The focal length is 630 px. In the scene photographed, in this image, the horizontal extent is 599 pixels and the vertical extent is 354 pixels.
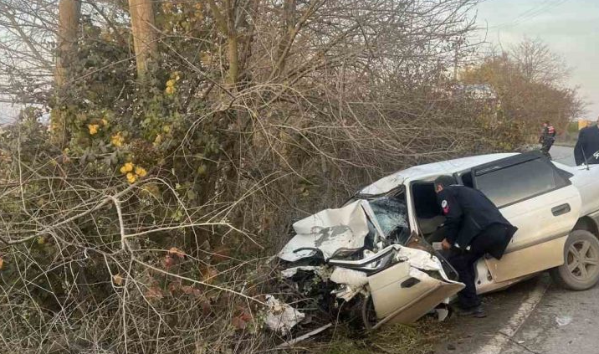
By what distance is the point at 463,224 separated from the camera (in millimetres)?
5699

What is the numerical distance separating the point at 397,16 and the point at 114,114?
3376 millimetres

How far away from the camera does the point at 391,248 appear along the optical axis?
5.19 meters

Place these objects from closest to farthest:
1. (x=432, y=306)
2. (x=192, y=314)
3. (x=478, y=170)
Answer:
(x=192, y=314), (x=432, y=306), (x=478, y=170)

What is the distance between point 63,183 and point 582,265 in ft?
16.8

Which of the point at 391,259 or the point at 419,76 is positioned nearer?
the point at 391,259

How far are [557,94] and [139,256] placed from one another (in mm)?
30340

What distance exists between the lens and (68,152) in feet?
16.5

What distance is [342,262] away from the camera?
5226 millimetres

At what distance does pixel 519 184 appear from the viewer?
639 cm

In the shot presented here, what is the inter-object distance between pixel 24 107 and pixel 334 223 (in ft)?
9.70

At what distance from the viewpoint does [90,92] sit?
578 centimetres

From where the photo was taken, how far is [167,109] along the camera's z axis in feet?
17.6

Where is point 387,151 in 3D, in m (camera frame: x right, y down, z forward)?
(0.92, -0.26, 6.52)

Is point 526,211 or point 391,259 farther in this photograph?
point 526,211

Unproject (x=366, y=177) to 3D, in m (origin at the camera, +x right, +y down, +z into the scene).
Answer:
(0.78, 0.00, 7.28)

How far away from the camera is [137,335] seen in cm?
410

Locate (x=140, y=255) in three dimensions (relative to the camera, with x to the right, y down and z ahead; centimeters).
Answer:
(-109, 54, 436)

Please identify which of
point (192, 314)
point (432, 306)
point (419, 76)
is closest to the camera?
point (192, 314)

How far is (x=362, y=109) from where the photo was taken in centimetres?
635

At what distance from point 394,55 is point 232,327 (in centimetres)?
397

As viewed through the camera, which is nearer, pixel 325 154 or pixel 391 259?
pixel 391 259

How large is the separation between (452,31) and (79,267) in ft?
17.3
